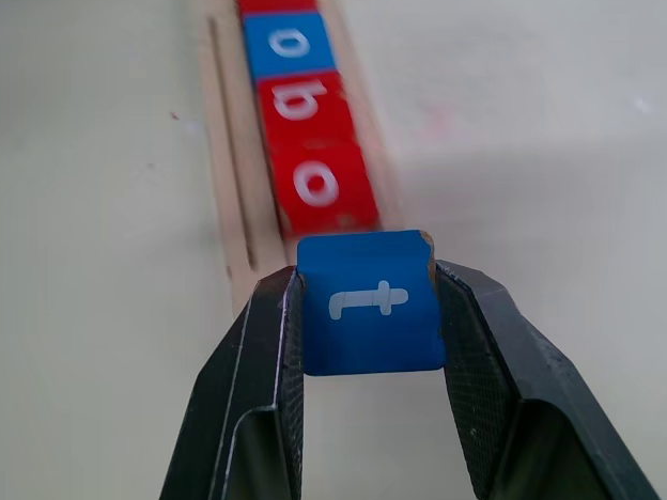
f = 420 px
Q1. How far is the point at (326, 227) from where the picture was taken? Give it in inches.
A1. 5.2 inches

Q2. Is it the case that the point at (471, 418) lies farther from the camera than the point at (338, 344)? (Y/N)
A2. N

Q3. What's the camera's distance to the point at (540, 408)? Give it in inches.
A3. 2.3 inches

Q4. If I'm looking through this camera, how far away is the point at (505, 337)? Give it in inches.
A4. 2.6 inches

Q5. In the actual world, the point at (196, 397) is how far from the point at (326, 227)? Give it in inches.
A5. 3.1 inches

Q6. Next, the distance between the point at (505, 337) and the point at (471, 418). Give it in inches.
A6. 0.7 inches

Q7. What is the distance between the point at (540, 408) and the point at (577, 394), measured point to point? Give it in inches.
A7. 0.2 inches

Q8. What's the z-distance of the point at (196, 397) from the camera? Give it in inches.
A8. 2.4 inches

